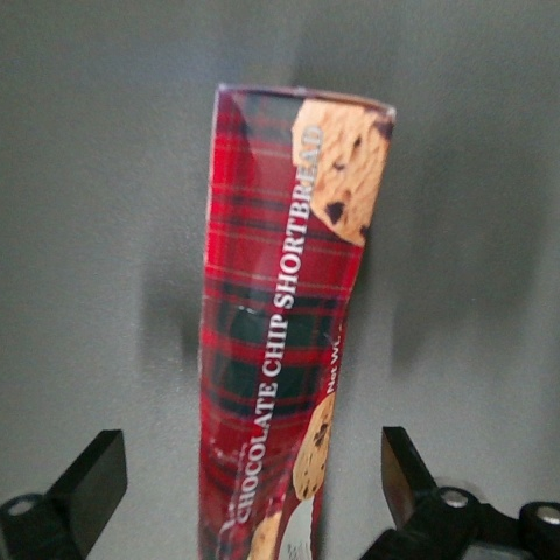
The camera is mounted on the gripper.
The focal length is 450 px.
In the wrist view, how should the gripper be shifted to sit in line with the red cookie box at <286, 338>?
Move 1.2 cm to the right and 5.0 cm up.
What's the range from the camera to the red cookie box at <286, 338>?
Approximately 10.1 cm.
